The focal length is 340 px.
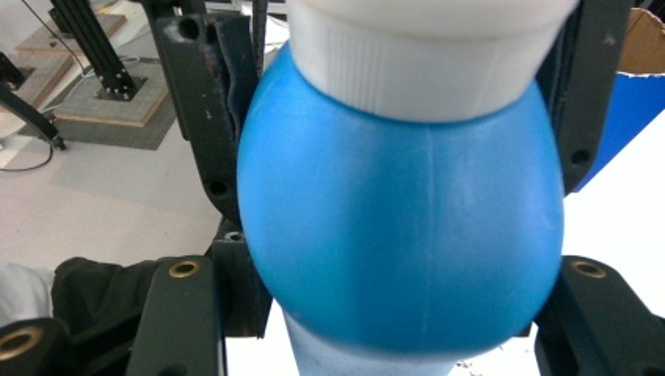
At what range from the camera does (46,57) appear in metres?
1.691

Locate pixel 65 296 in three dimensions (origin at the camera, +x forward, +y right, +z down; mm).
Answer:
(400, -316, 130)

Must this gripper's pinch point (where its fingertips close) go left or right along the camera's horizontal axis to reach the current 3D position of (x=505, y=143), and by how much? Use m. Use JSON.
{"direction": "right", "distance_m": 0.017}

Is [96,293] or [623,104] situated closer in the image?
[623,104]

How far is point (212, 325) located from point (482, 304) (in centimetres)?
4.7

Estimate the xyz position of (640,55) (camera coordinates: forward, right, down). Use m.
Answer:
(0.315, 0.287, -0.123)

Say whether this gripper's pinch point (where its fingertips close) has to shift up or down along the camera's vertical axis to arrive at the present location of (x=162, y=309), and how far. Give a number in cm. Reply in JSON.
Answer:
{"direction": "down", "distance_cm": 1.6}

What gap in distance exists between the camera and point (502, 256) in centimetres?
5.5

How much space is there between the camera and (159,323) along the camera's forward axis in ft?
0.197

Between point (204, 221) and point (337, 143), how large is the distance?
119.4cm

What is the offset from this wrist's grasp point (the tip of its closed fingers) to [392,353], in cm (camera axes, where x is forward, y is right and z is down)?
(-5.1, 0.2, 2.3)

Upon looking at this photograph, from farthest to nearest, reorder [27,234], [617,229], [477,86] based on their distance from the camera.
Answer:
[27,234], [617,229], [477,86]

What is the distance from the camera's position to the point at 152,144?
136.0cm

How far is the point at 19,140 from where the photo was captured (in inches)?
54.42

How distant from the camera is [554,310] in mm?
72

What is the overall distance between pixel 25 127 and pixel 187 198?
0.851m

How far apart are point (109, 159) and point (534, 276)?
1.556 meters

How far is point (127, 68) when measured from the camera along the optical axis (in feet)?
5.332

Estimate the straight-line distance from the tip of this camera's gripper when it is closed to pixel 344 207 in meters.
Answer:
0.060

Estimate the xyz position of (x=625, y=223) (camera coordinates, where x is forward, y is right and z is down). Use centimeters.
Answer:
(36.4, 31.5, 3.8)

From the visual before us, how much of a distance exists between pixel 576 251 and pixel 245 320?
1.233ft

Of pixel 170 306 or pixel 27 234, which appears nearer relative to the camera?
pixel 170 306

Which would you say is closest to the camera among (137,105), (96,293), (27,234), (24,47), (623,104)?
(623,104)

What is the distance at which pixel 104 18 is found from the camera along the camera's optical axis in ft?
6.373

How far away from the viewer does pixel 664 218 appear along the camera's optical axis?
36.8cm

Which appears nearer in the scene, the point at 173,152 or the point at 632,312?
the point at 632,312

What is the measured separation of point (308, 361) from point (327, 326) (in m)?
0.034
